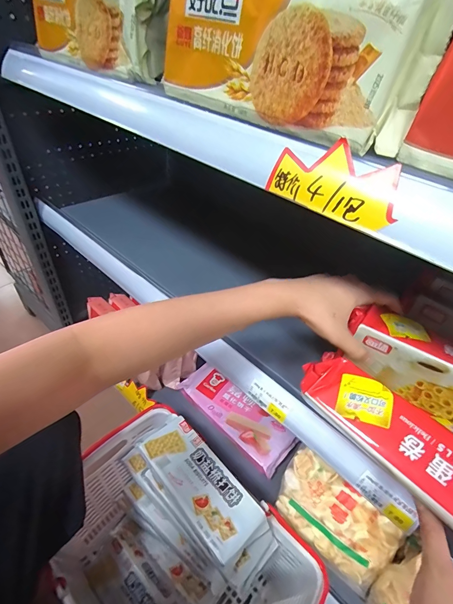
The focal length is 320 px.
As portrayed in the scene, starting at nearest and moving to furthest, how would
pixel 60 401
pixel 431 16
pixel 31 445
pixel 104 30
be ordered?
pixel 431 16 < pixel 60 401 < pixel 104 30 < pixel 31 445

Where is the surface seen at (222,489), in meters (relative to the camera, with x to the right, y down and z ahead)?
(-0.006, 0.322, 0.544)

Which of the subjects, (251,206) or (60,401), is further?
(251,206)

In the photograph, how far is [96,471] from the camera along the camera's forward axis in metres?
0.636

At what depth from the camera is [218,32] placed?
10.60 inches

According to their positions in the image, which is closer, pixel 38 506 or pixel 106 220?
pixel 38 506

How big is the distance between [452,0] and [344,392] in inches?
11.09

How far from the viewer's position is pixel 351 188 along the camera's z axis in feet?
0.756

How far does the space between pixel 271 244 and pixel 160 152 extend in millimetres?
429

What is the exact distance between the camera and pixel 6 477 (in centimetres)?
44.2

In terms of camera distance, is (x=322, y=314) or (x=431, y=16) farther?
(x=322, y=314)

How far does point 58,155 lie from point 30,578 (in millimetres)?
786

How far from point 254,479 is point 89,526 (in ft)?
1.248

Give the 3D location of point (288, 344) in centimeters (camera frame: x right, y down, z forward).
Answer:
(9.0, 6.1, 45.8)

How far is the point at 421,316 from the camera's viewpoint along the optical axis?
393 millimetres

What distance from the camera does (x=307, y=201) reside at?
0.252m

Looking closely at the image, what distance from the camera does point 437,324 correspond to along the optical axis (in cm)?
38.4

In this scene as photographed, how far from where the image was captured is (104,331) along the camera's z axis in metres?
0.300

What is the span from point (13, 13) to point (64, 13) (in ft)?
0.950

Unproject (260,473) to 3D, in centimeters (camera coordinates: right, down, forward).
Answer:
(7.1, 36.3, 67.0)

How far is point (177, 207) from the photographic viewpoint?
0.857 m

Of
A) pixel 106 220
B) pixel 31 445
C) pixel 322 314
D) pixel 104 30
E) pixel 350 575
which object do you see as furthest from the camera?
pixel 106 220

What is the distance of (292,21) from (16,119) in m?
0.636
